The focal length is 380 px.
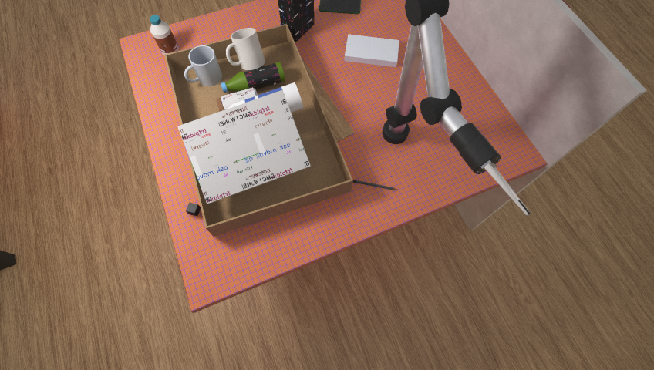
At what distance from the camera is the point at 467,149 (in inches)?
29.18

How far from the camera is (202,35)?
51.66 inches

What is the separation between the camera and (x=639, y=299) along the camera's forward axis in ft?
5.263

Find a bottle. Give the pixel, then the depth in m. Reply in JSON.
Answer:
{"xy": [163, 35], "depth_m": 1.193}

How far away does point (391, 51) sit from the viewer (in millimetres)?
1258

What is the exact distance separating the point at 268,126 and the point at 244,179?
14.9 cm

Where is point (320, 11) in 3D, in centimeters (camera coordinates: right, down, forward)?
(-2.4, -63.0, 136.0)

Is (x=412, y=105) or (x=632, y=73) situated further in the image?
(x=632, y=73)

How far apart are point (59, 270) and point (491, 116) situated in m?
1.833

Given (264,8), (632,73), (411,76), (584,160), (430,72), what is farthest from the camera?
(632,73)

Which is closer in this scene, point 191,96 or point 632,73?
point 191,96

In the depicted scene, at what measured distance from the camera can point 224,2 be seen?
228.9 cm

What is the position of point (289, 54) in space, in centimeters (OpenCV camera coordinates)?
(-12.7, -44.3, 127.3)

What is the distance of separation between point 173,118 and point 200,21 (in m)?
0.412

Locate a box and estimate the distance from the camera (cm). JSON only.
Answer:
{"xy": [372, 50], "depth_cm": 125.8}

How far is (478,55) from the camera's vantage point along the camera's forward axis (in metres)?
1.235

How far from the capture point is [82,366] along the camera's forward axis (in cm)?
147.7

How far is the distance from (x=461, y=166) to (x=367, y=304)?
76.4cm

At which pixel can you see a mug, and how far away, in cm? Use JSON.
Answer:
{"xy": [246, 49], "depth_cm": 112.4}

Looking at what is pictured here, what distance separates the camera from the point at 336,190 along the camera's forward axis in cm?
103.1
